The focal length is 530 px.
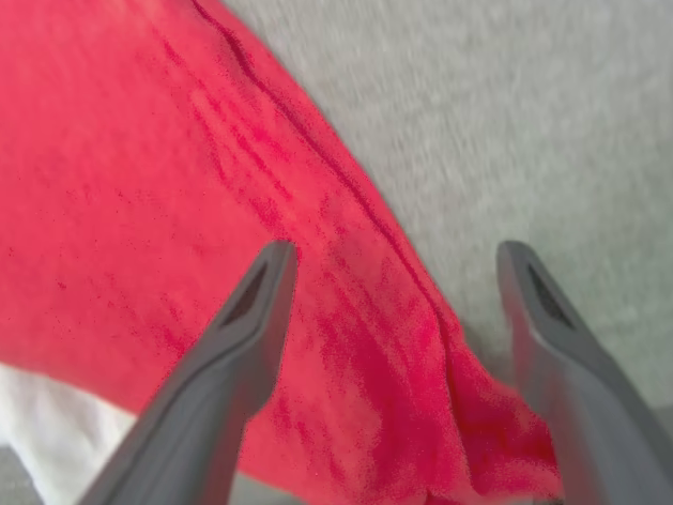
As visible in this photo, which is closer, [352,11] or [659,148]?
[659,148]

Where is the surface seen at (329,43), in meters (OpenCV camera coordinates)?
(-0.002, -0.051, 0.126)

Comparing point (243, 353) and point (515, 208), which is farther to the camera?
point (515, 208)

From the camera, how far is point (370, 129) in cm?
12.4

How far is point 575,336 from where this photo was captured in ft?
0.258

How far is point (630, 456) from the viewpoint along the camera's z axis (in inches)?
2.47

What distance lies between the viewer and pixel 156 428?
7.1cm

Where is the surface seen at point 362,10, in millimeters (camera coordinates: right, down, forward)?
(6, -58, 123)

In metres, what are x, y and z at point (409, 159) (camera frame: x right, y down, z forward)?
(0.017, -0.022, 0.122)

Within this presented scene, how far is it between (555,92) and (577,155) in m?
0.015

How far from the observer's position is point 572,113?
4.25 inches

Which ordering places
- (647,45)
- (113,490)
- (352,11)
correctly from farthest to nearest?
(352,11) → (647,45) → (113,490)

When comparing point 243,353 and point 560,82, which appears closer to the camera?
point 243,353

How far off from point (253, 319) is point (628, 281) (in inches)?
3.17

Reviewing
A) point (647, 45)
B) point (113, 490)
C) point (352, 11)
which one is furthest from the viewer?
point (352, 11)

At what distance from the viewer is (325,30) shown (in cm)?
12.6

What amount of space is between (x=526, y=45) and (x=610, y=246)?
4.8cm

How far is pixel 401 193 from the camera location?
12.3cm

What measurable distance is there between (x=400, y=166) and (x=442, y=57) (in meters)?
0.027

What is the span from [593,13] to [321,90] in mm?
64

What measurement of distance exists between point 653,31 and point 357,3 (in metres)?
0.066

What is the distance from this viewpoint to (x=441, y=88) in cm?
11.7

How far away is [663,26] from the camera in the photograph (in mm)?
100
